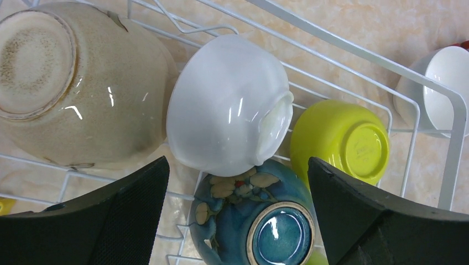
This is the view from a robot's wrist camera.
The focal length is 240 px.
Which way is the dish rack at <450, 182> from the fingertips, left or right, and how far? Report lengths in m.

0.196 m right

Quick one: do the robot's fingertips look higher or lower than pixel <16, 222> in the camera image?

Higher

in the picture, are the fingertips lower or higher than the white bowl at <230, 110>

Lower

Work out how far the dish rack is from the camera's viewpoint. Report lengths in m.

Approx. 0.219 m

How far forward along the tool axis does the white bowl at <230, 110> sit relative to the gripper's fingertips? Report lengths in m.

Approx. 0.025 m

